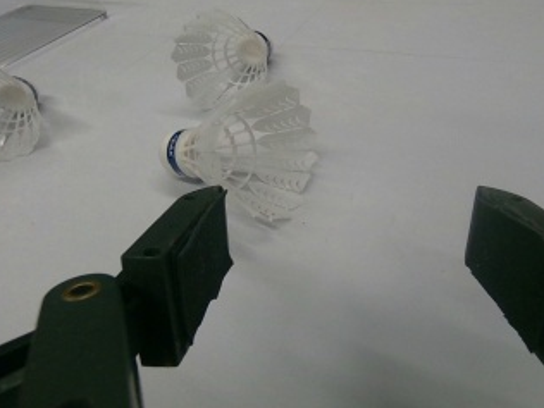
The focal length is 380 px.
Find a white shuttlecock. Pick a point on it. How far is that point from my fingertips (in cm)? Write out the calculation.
Where the fingertips would meet: at (347, 223), depth: about 11.2 cm
White shuttlecock: at (221, 54), depth: about 26.4 cm
Ahead = object depth - fingertip depth = 26.4 - 11.2 = 15.2 cm
Right of the fingertips: about -7.7 cm
Down from the fingertips: about -11.0 cm
Distance = sqrt(ahead^2 + right^2 + down^2) = sqrt(15.2^2 + (-7.7)^2 + (-11.0)^2) = 20.3 cm
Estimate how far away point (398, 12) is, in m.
0.34
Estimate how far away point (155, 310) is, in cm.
6.9
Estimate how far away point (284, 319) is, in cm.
14.2
